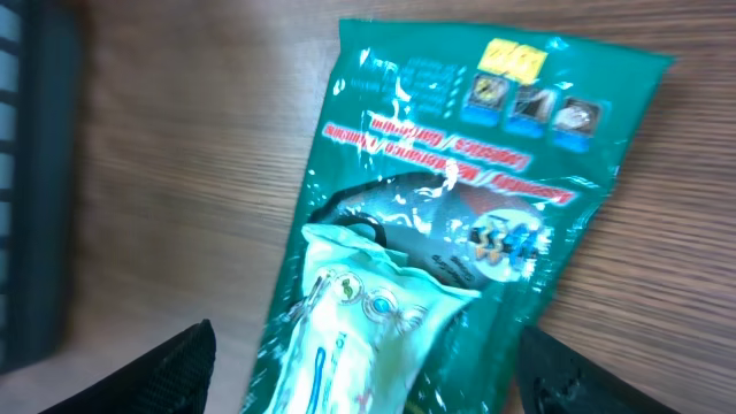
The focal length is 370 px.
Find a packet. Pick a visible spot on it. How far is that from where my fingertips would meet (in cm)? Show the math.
Where the fingertips would meet: at (363, 343), depth ≈ 9.5 cm
Packet: at (481, 116), depth ≈ 15.4 cm
Ahead = object depth − fingertip depth = 15.4 − 9.5 = 5.9 cm
Right of the fingertips ≈ 4.8 cm
Down from the fingertips ≈ -7.2 cm
Distance = √(ahead² + right² + down²) = √(5.9² + 4.8² + (-7.2)²) = 10.5 cm
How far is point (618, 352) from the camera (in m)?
0.15
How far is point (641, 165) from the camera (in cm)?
15.0
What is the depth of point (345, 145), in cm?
18.3
